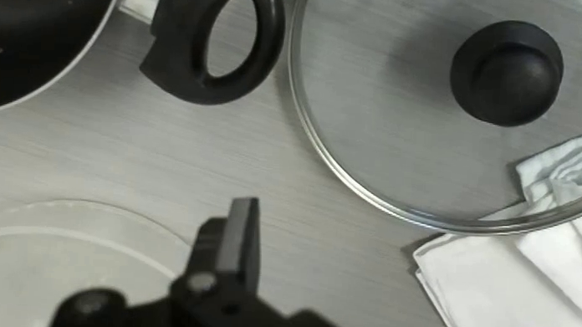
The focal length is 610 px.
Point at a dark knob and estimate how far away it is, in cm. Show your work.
Location: (507, 69)
Endpoints: (454, 58), (559, 86)
Span in the image = sqrt((559 - 454)^2 + (86 - 58)^2) = 109 px
Physical span: about 5.5 cm
Distance from the camera = focal length * physical span / span in the image = 610 * 5.5 / 109 = 30.8 cm
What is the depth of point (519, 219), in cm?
40.9
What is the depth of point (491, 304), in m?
0.457
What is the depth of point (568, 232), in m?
0.399
